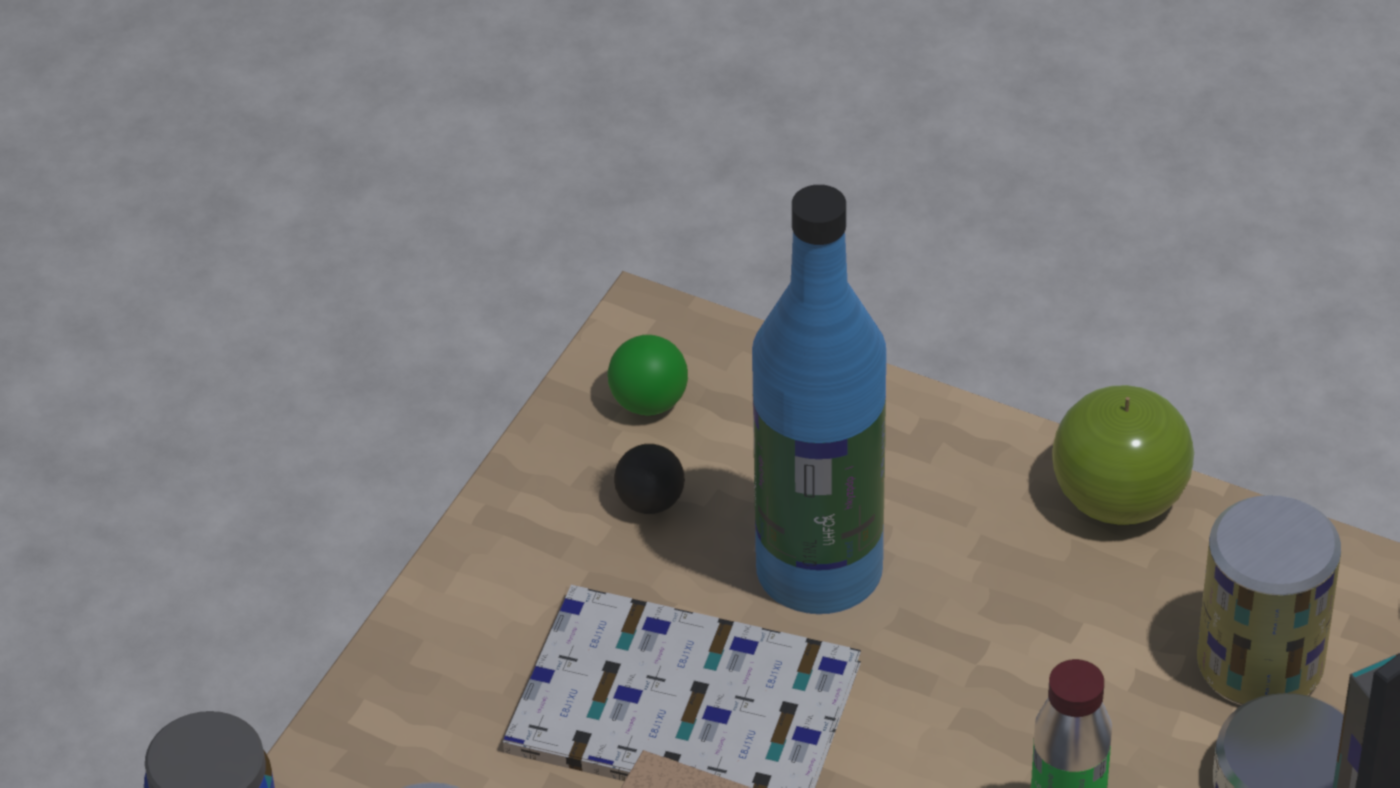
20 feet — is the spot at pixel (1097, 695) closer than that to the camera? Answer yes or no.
yes

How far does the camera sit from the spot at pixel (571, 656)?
7.6 feet

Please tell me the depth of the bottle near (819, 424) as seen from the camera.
7.3 feet

